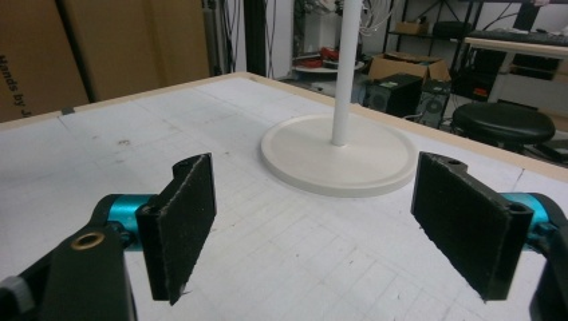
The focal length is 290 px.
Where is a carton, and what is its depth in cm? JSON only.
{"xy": [426, 67], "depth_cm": 231.5}
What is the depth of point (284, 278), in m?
0.225
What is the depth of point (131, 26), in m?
1.669
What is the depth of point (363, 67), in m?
3.080
